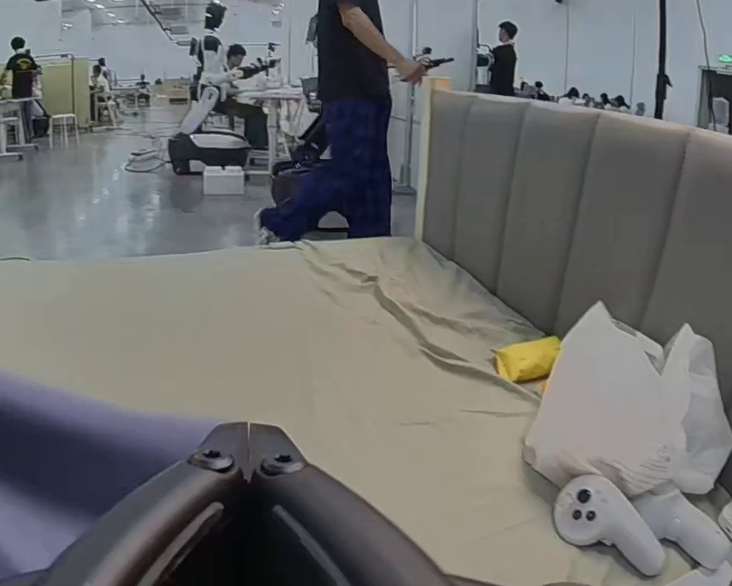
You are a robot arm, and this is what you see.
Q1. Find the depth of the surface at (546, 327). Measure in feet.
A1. ~2.4 ft

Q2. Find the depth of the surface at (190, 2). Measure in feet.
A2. ~17.9 ft

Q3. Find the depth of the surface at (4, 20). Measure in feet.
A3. ~14.7 ft

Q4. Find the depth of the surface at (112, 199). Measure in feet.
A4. ~10.0 ft

